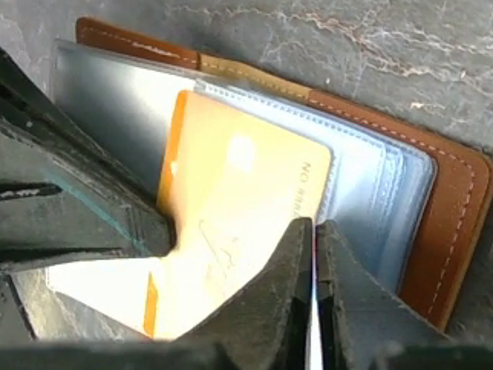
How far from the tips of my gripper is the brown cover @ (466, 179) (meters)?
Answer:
0.042
